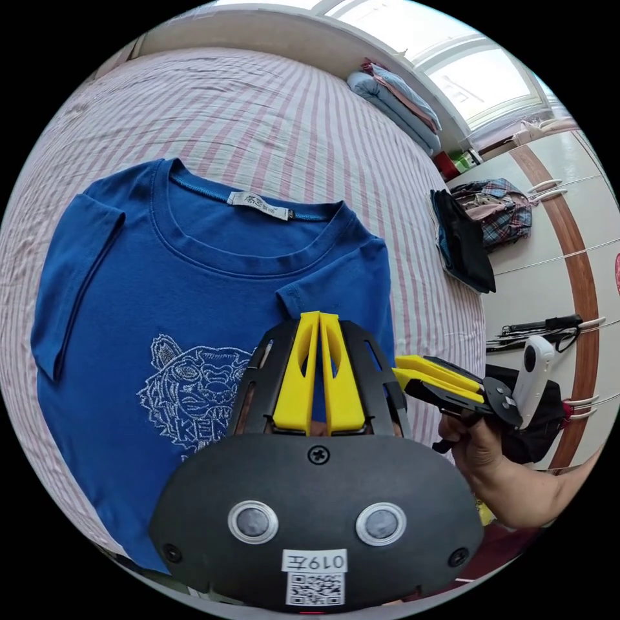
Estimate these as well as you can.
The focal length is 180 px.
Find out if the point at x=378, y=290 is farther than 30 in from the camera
nope

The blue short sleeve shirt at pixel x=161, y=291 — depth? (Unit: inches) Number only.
10.0

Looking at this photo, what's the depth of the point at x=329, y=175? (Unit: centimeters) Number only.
50.2

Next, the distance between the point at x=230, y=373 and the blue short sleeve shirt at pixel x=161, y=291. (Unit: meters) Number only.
0.192

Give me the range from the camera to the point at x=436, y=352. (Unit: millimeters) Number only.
641

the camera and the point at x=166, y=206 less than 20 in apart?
yep

